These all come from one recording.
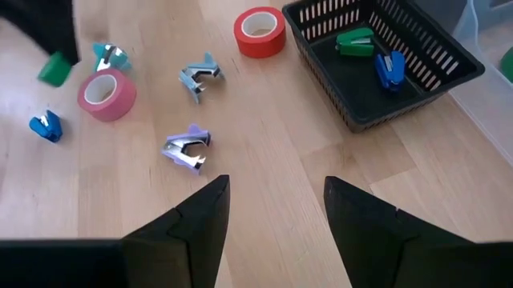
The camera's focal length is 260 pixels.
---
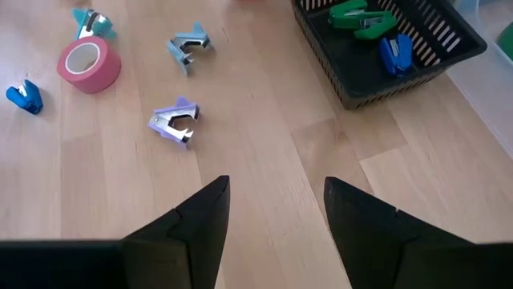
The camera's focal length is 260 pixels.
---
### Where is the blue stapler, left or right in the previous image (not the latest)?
Left.

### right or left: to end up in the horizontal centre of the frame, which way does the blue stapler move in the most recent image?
Right.

